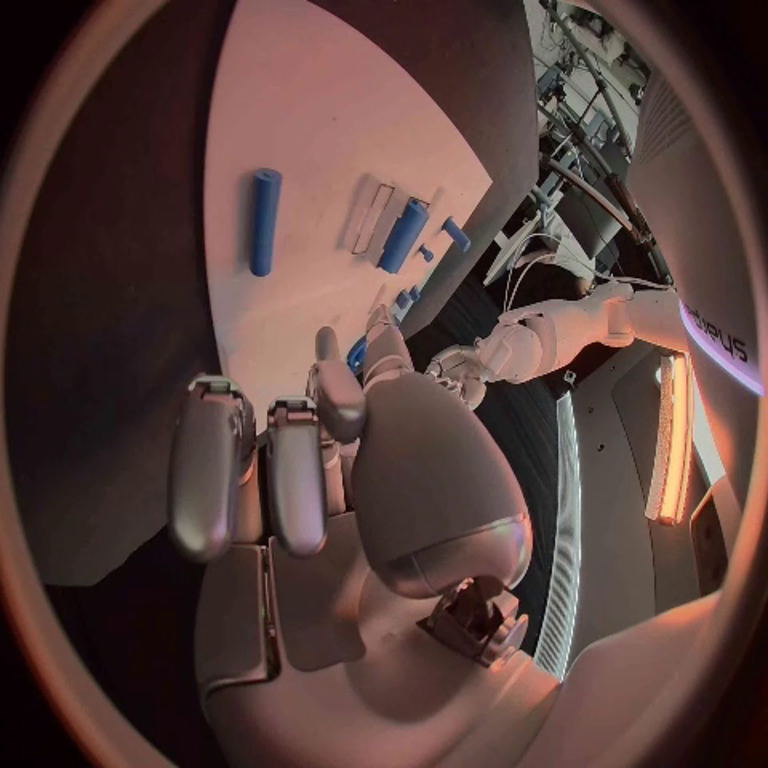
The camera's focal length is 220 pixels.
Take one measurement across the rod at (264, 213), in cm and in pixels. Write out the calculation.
Real size ≈ 5.0 cm
Endpoints: (262, 276), (267, 169)
Apparent size = √((267 − 262)² + (276 − 169)²) = 107 px
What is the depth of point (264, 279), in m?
0.14
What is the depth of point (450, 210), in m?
0.25
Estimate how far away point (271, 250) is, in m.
0.11
